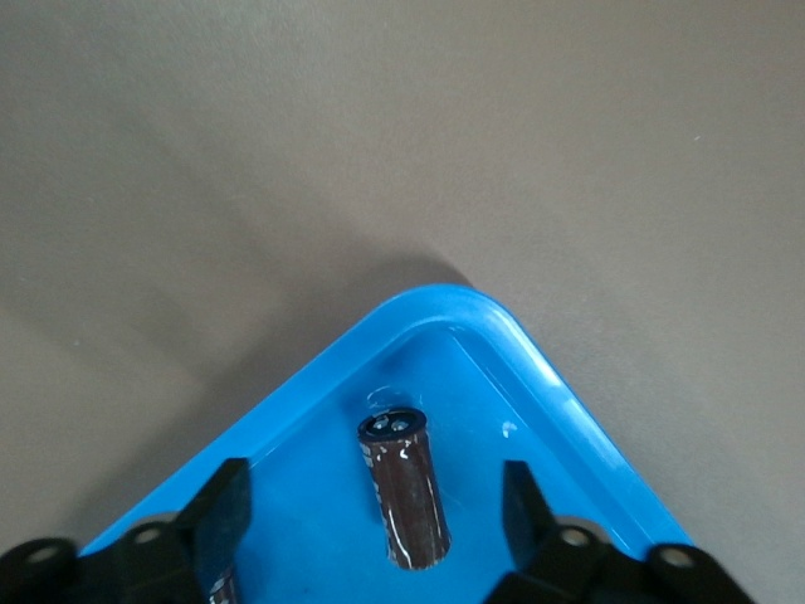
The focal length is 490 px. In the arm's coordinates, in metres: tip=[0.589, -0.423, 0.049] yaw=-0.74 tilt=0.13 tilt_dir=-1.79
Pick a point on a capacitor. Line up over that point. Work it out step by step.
Capacitor: at (405, 490)
Going straight down, the gripper lands at: (375, 456)
Offset right in the picture ≈ 0.011 m
Offset up in the picture ≈ -0.015 m
Picture right, in the arm's axes = (cos(yaw), sin(yaw)) = (cos(-0.74), sin(-0.74)) = (0.738, -0.674)
Picture up, in the arm's axes = (-sin(yaw), cos(yaw)) = (0.674, 0.738)
Move = offset right · picture right + offset up · picture up = 0.011 · (0.738, -0.674) + (-0.015) · (0.674, 0.738) = (-0.002, -0.018) m
Goal = tip + move = (0.589, -0.423) + (-0.002, -0.018) = (0.587, -0.441) m
Distance to move = √((-0.002)² + (-0.018)²) = 0.018 m
Lined up before moving (within 0.02 m)? 0.018 < 0.02, so yes
